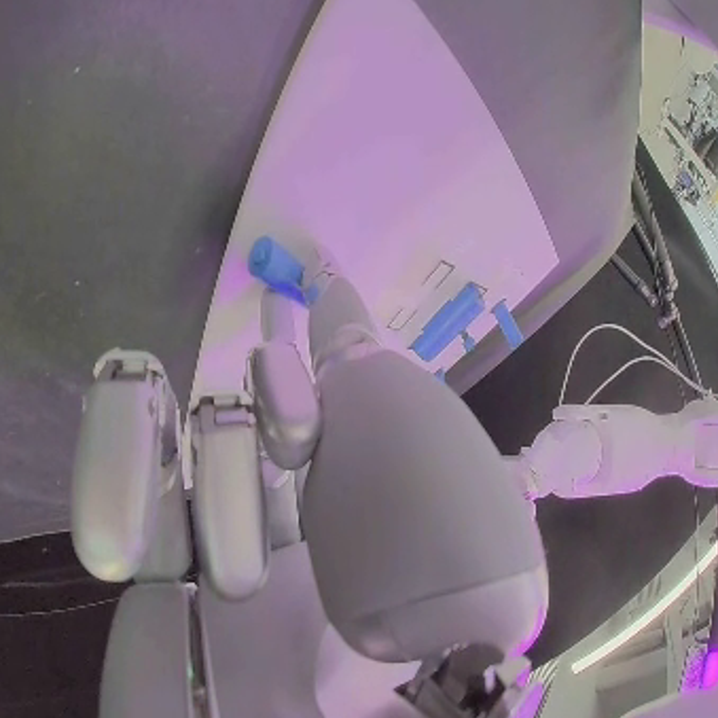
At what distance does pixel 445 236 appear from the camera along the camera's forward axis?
16.6 cm

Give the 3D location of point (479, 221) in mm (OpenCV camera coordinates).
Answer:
(80, -73, 171)

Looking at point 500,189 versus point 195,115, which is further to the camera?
point 500,189

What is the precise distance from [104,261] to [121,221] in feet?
0.053

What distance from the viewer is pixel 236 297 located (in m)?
0.123

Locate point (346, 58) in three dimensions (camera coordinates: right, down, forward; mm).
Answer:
(-3, -75, 70)

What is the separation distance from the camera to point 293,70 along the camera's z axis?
0.221ft

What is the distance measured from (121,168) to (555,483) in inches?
18.45

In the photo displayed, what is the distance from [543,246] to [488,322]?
0.109 metres

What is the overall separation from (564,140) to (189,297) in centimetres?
24.4

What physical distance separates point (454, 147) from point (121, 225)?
14.0 centimetres

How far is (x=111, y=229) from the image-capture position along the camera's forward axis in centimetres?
7.1

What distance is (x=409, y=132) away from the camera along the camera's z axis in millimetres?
101

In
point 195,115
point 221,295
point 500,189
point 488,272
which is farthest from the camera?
point 488,272

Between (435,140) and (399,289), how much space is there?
0.085 meters

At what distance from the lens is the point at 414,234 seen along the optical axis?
0.151 metres

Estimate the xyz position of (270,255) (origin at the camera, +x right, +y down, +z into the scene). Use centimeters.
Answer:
(-3.5, -3.3, 10.6)

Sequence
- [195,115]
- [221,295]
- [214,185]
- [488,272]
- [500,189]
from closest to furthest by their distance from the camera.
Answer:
1. [195,115]
2. [214,185]
3. [221,295]
4. [500,189]
5. [488,272]

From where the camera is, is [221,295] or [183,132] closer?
[183,132]

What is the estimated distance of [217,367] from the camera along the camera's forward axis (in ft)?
0.504

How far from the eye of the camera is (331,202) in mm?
111

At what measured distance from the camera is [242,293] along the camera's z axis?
0.123 metres
